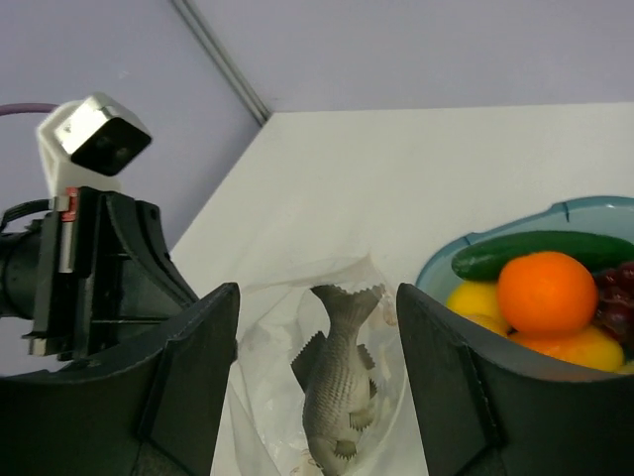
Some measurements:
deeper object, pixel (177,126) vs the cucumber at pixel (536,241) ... pixel (177,126)
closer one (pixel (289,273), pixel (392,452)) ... pixel (392,452)
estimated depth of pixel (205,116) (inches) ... 33.7
